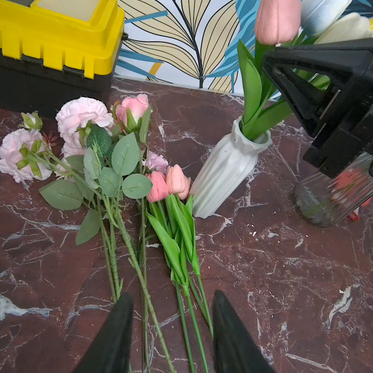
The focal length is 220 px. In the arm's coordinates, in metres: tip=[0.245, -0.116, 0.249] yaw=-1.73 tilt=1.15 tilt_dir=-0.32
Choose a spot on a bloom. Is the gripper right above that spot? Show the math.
Bloom: at (279, 10)
Going straight down, the gripper lands at: (110, 335)
Error right in the picture ~ 0.067 m
Error up in the picture ~ 0.180 m
Picture right, in the arm's axes = (cos(yaw), sin(yaw)) = (cos(-1.73), sin(-1.73)) = (-0.159, -0.987)
Picture up, in the arm's axes = (-sin(yaw), cos(yaw)) = (0.987, -0.159)
Move = error right * picture right + error up * picture up = 0.067 * (-0.159, -0.987) + 0.180 * (0.987, -0.159) = (0.167, -0.095) m
Goal = tip + move = (0.245, -0.116) + (0.167, -0.095) = (0.412, -0.211) m
Length of the move = sqrt(0.167**2 + (-0.095)**2) = 0.192 m
Lined up (within 0.02 m)? 0.192 >= 0.02, so no
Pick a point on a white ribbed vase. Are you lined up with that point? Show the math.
White ribbed vase: at (226, 171)
Going straight down, the gripper lands at: (110, 335)
Error right in the picture ~ 0.114 m
Error up in the picture ~ 0.168 m
Picture right, in the arm's axes = (cos(yaw), sin(yaw)) = (cos(-1.73), sin(-1.73)) = (-0.159, -0.987)
Picture up, in the arm's axes = (-sin(yaw), cos(yaw)) = (0.987, -0.159)
Move = error right * picture right + error up * picture up = 0.114 * (-0.159, -0.987) + 0.168 * (0.987, -0.159) = (0.148, -0.139) m
Goal = tip + move = (0.245, -0.116) + (0.148, -0.139) = (0.393, -0.255) m
Length of the move = sqrt(0.148**2 + (-0.139)**2) = 0.203 m
Lined up (within 0.02 m)? 0.203 >= 0.02, so no
